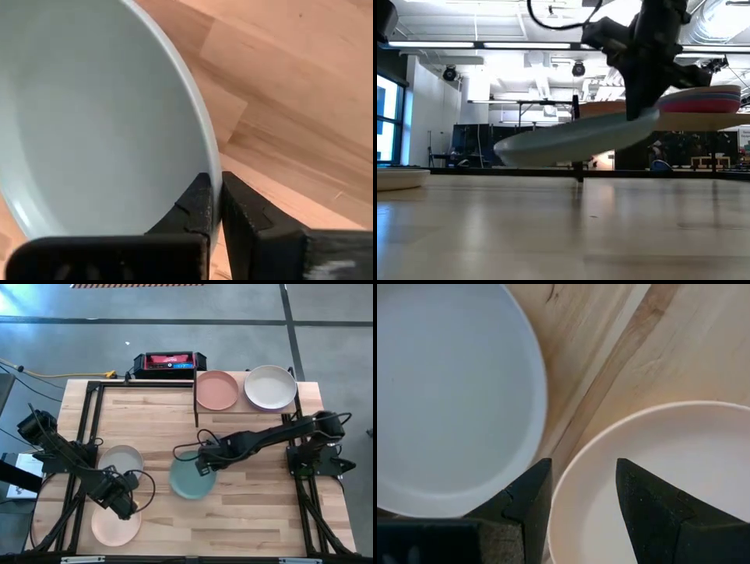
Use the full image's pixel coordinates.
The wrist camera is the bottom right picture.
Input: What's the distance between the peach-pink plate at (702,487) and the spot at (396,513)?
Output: 8.9in
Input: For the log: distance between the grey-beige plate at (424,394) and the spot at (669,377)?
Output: 6.7in
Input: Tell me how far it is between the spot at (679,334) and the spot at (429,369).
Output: 6.6in
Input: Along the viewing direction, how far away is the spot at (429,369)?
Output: 7.0in
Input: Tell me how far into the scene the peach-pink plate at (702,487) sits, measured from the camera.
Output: 6.9in
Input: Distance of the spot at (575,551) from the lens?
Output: 7.8in
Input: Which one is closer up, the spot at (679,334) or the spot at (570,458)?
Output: the spot at (679,334)
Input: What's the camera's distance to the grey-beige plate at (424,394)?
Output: 7.1in
